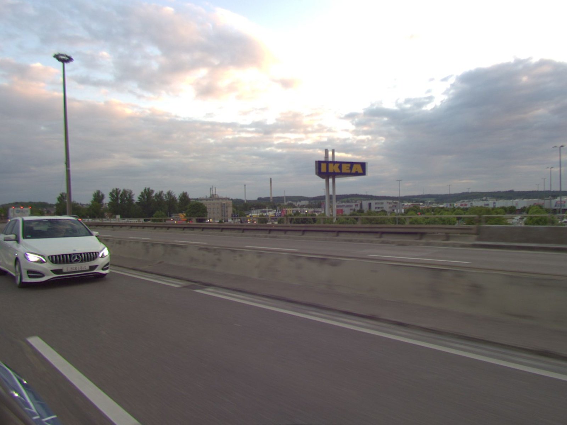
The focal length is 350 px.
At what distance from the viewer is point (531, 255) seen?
10.1 meters

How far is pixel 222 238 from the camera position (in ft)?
70.1

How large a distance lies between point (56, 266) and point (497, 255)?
38.6 feet

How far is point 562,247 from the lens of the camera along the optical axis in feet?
35.4

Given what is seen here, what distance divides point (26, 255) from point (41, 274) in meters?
1.05

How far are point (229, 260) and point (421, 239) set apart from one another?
9.06 metres

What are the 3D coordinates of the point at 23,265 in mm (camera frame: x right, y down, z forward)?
(-6204, 1228, 8779)

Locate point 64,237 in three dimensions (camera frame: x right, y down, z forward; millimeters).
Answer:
(-5898, 666, 9878)

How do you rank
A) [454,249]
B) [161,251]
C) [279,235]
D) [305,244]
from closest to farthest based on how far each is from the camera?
[161,251]
[454,249]
[305,244]
[279,235]

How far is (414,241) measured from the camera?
14148 mm

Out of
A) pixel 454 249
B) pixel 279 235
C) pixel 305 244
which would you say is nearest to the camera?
pixel 454 249

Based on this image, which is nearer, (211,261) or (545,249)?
(211,261)

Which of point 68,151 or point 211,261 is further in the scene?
point 68,151

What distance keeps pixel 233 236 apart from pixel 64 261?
44.7ft

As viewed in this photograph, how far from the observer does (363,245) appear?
564 inches

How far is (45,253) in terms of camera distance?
9.13 metres

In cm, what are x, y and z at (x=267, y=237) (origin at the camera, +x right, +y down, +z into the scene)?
(-90, 140, 2032)

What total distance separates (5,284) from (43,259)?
88 cm

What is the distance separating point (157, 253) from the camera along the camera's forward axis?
1088cm

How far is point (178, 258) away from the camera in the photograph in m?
9.93

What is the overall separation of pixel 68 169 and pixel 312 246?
70.7 m

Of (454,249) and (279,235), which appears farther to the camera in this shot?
(279,235)

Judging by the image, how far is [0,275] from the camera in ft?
32.4
